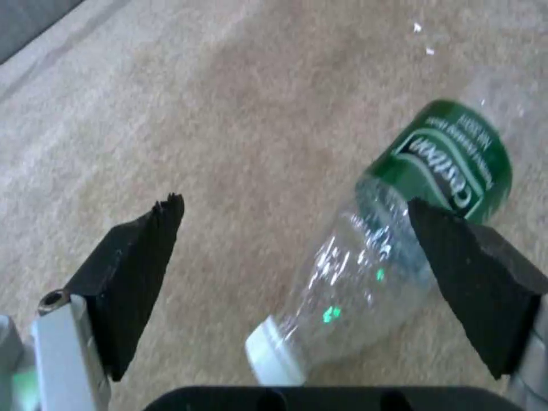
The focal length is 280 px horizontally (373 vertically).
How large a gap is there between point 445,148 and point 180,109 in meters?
0.28

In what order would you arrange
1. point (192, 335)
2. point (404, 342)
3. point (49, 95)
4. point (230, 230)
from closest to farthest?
point (404, 342)
point (192, 335)
point (230, 230)
point (49, 95)

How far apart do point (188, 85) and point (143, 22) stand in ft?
0.71

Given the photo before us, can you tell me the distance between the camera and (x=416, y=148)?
0.464ft

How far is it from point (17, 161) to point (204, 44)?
0.27 m

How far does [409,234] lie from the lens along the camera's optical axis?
0.433 ft

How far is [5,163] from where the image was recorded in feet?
1.22

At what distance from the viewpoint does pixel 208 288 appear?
0.677ft

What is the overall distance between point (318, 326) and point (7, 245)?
0.34 metres

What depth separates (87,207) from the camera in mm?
288

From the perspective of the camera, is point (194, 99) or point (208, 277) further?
point (194, 99)

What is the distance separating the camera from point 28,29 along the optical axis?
1.896ft

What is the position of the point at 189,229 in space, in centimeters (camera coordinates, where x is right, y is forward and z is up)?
(-7.2, 23.7, -1.6)

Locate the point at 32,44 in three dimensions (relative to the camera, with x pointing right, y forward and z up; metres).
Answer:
(-0.496, 0.571, 0.245)

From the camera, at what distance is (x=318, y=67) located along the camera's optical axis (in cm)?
29.2

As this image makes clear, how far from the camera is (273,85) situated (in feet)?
0.98

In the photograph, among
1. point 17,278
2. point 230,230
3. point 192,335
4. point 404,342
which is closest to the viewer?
point 404,342

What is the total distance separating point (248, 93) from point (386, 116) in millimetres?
145

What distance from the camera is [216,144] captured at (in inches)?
10.99

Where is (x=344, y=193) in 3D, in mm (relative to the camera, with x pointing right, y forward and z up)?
(53, 212, 6)

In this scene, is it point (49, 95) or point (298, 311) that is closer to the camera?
point (298, 311)

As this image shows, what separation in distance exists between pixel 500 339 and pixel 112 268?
110mm
